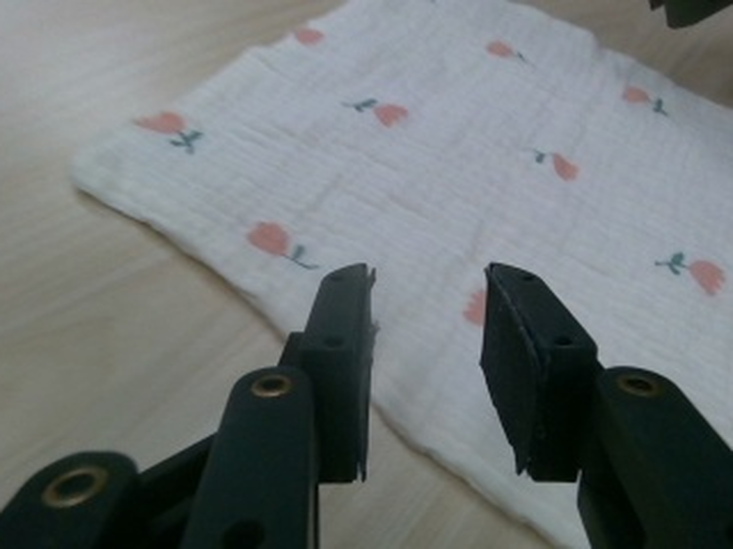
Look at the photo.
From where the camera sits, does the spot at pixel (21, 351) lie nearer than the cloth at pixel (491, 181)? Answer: yes
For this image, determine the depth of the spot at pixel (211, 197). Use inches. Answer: about 7.6 in
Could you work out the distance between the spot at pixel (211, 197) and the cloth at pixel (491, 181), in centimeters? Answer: about 12.0 cm
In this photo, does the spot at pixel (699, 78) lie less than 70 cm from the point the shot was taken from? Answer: yes
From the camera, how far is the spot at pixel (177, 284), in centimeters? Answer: about 17.0 cm
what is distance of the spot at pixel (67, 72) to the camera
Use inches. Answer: about 8.8 in
